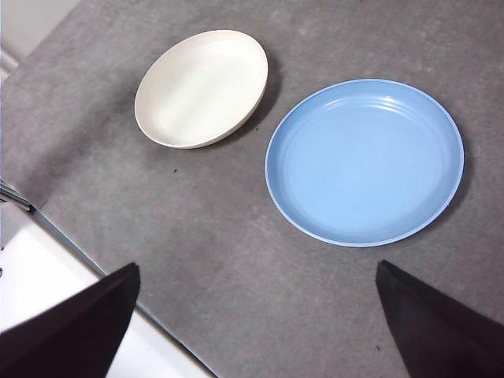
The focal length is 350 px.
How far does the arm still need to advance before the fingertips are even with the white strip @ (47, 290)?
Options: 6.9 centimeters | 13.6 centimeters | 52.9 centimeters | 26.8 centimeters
26.8 centimeters
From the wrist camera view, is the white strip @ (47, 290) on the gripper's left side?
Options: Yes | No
Yes
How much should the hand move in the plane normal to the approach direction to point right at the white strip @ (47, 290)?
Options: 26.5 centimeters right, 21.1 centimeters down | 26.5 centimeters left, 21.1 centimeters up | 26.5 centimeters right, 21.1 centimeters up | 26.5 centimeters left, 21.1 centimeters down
26.5 centimeters left, 21.1 centimeters down
